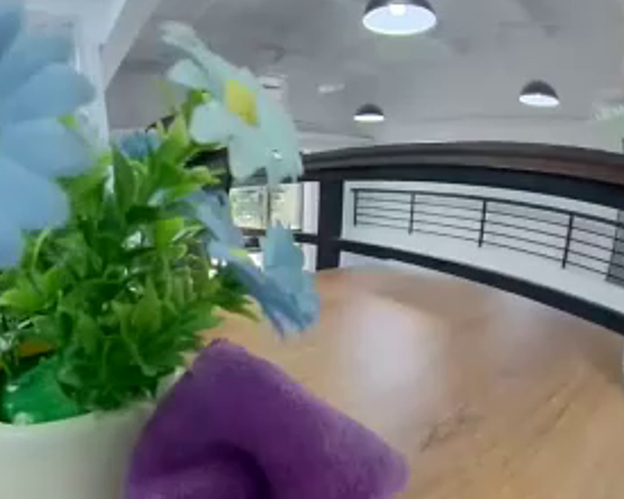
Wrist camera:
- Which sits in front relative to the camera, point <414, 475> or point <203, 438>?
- point <203, 438>
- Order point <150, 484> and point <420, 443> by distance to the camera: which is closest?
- point <150, 484>
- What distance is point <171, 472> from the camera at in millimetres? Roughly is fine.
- 80 mm
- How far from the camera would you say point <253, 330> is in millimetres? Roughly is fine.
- 339 mm
